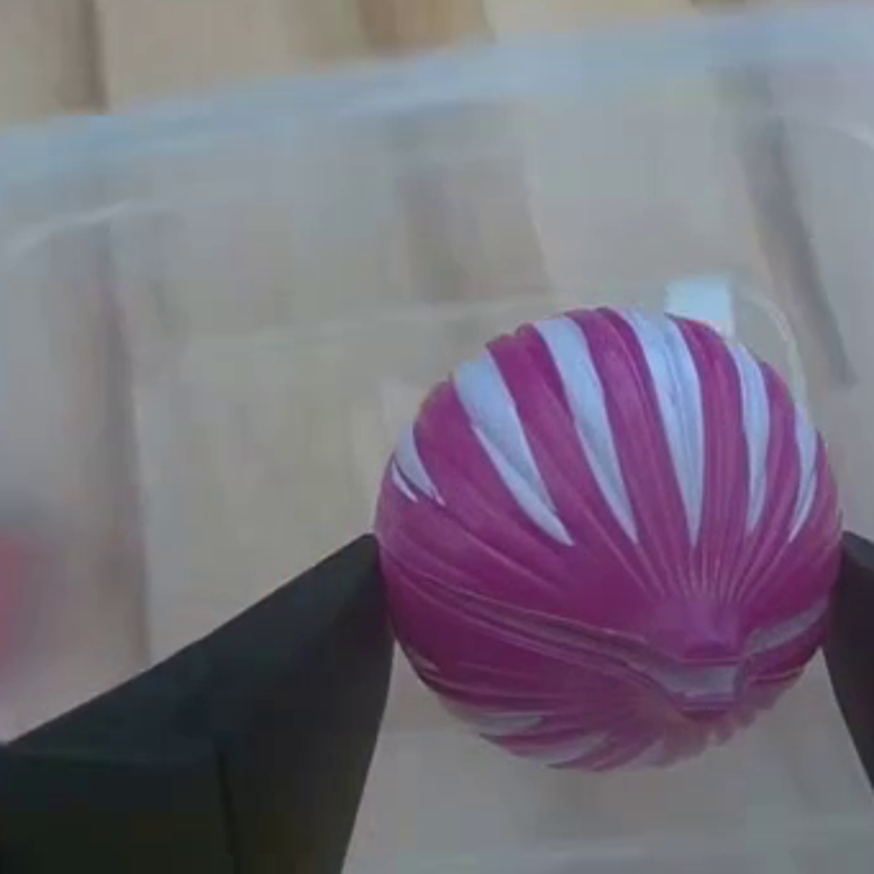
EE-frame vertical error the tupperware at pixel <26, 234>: Up by 3.0 centimeters
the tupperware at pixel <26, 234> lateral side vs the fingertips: Left
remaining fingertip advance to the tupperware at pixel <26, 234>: 9.2 centimeters
